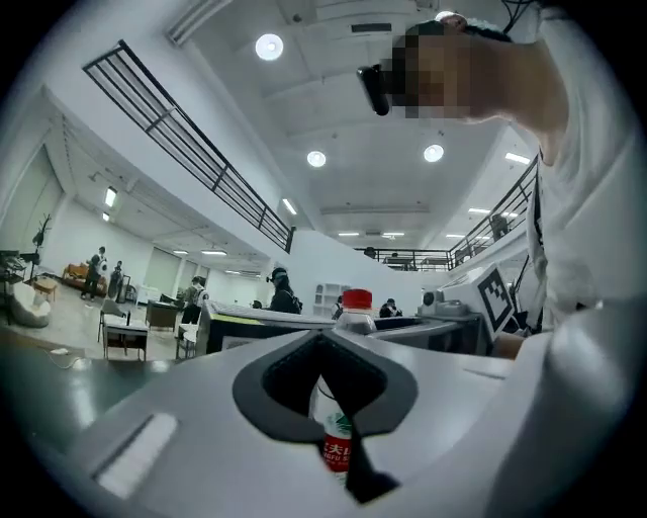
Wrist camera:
Point [337, 157] has a depth from the camera of 4.68 m.
Point [416, 154] has a depth from the camera of 3.89 m.
Point [292, 258] has a depth from the camera of 5.09 m.
Point [271, 245] has a depth from the camera of 4.34 m.
